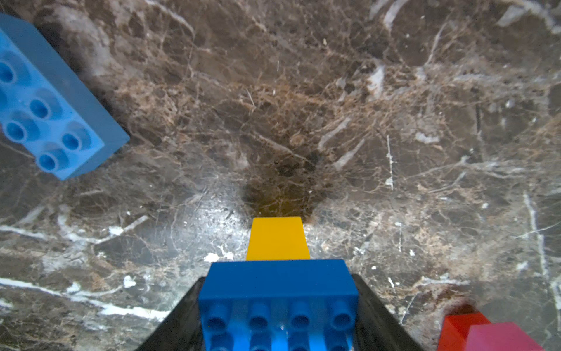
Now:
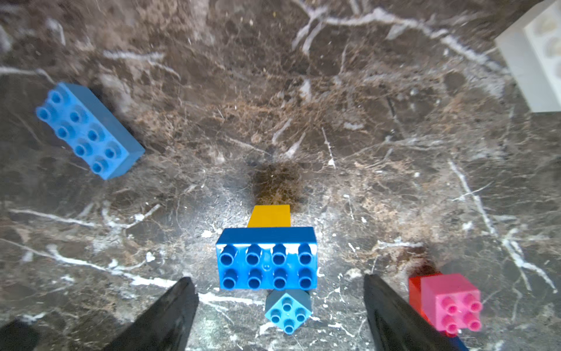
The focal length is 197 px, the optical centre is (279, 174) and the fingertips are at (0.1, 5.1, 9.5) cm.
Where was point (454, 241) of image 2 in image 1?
[503, 281]
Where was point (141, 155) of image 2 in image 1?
[123, 145]
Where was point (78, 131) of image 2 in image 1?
[13, 98]
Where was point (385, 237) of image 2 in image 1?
[431, 273]
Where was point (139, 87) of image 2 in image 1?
[125, 39]
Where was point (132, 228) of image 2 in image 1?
[104, 245]
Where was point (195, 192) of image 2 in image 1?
[200, 203]
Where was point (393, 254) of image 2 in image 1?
[435, 291]
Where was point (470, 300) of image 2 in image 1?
out of view
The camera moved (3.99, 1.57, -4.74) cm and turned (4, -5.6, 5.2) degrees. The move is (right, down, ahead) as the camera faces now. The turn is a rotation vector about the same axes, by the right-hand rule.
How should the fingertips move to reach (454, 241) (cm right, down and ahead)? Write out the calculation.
In image 1: (503, 281)
Lens distortion: small
Corrected for the turn = (503, 281) rotated by (-4, 5.6, -5.2) degrees = (576, 290)
Parallax in x = 576 - 454 = 122 px
Pixels from centre = 576 - 279 = 297 px
Depth = (focal length · move right - pixels from centre · move ahead) / parallax = (197 · 3.99 - 297 · (-4.74)) / 122 = (786.03 - (-1407.78)) / 122 = 2193.81 / 122 = 18.0 cm
Right of the camera ≈ 16.1 cm
Down from the camera ≈ 5.7 cm
Offset = (right, down, depth) - fingertips = (16.1, 5.7, 18.0) - (0.1, 5.1, 9.5) = (16.0, 0.6, 8.5) cm
Between the fingers? no
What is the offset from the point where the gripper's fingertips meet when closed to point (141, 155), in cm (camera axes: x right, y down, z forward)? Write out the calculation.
In image 1: (123, 145)
Lens distortion: small
Corrected for the turn = (123, 145) rotated by (-4, 5.6, -5.2) degrees = (152, 173)
Parallax in y = 173 - 155 = 18 px
Pixels from centre = 173 - 174 = -1 px
Depth = (focal length · move down - pixels from centre · move ahead) / parallax = (197 · 1.57 - (-1) · (-4.74)) / 18 = (309.29 - 4.74) / 18 = 304.55 / 18 = 16.9 cm
Right of the camera = (x - centre x) · depth / focal length = (141 - 279) · 16.9 / 197 = -11.8 cm
Down from the camera = (y - centre y) · depth / focal length = (155 - 174) · 16.9 / 197 = -1.6 cm
Offset = (right, down, depth) - fingertips = (-11.8, -1.6, 16.9) - (0.1, 5.1, 9.5) = (-11.9, -6.7, 7.4) cm
Between the fingers? no
